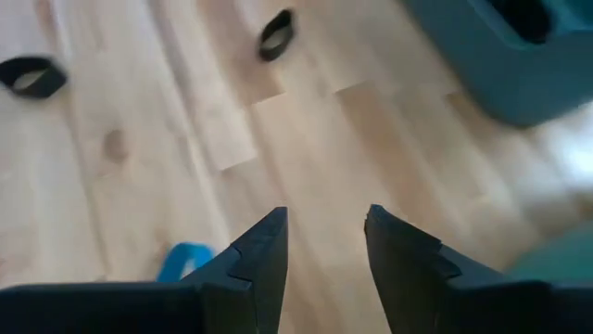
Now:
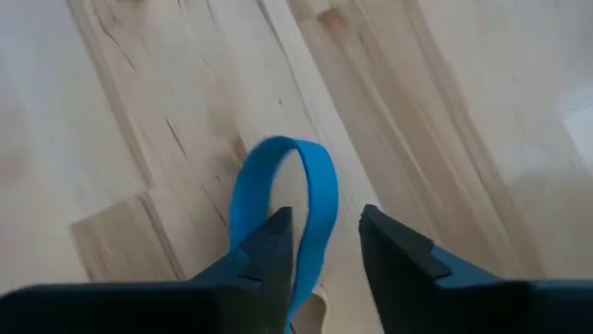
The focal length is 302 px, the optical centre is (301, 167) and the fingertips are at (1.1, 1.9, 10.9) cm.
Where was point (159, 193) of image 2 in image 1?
[114, 275]
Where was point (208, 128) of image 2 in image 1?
[150, 235]
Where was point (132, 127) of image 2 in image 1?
[102, 234]
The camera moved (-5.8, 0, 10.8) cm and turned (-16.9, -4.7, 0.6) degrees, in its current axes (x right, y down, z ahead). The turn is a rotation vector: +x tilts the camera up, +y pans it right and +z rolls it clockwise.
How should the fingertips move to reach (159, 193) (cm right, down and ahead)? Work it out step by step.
In image 1: (114, 275)
Lens distortion: small
Corrected for the turn = (114, 275) rotated by (16.9, 4.7, -0.6) degrees = (157, 181)
Parallax in y = 181 − 193 = -12 px
Pixels from centre = 181 − 167 = 14 px
Depth = (focal length × move down − pixels from centre × move ahead) ÷ parallax = (302 × 0 − 14 × 10.8) ÷ (-12) = (0 − 151.2) ÷ (-12) = -151.2 ÷ (-12) = 12.6 cm
Right of the camera = (x − centre x) × depth ÷ focal length = (159 − 301) × 12.6 ÷ 302 = -5.9 cm
Down from the camera = (y − centre y) × depth ÷ focal length = (193 − 167) × 12.6 ÷ 302 = 1.1 cm
From the fingertips = (right, down, depth) − fingertips = (-5.9, 1.1, 12.6) − (1.1, 1.9, 10.9) = (-7.0, -0.8, 1.7) cm
Between the fingers? no
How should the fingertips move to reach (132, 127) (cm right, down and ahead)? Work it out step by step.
In image 1: (102, 234)
Lens distortion: small
Corrected for the turn = (102, 234) rotated by (16.9, 4.7, -0.6) degrees = (140, 145)
Parallax in y = 145 − 127 = 18 px
Pixels from centre = 145 − 167 = -22 px
Depth = (focal length × move down − pixels from centre × move ahead) ÷ parallax = (302 × 0 − (-22) × 10.8) ÷ 18 = (0 − (-237.6)) ÷ 18 = 237.6 ÷ 18 = 13.2 cm
Right of the camera = (x − centre x) × depth ÷ focal length = (132 − 301) × 13.2 ÷ 302 = -7.4 cm
Down from the camera = (y − centre y) × depth ÷ focal length = (127 − 167) × 13.2 ÷ 302 = -1.7 cm
From the fingertips = (right, down, depth) − fingertips = (-7.4, -1.7, 13.2) − (1.1, 1.9, 10.9) = (-8.5, -3.6, 2.3) cm
Between the fingers? no
